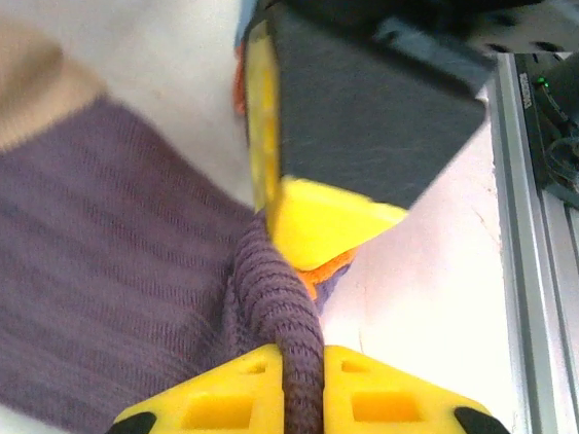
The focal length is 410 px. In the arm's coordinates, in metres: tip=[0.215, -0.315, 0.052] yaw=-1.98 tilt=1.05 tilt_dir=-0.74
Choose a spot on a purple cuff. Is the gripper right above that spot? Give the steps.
Purple cuff: pixel (300, 358)
Spot straight below the gripper: (240, 388)
Gap right in the picture ≈ -0.008 m (measured parallel to the ground, though from here the point appears right of the landing spot)
Gap up in the picture ≈ 0.000 m
Picture right, in the arm's axes = (cos(yaw), sin(yaw)) = (cos(-1.98), sin(-1.98)) = (-0.398, -0.917)
Picture up, in the arm's axes = (-sin(yaw), cos(yaw)) = (0.917, -0.398)
Move = gap right * picture right + gap up * picture up = -0.008 * (-0.398, -0.917) + 0.000 * (0.917, -0.398) = (0.003, 0.007) m
New position = tip + move = (0.215, -0.315) + (0.003, 0.007) = (0.218, -0.308) m
Distance to move = sqrt(0.003^2 + 0.007^2) = 0.008 m
Lined up (within 0.02 m)? 0.008 < 0.02, so yes
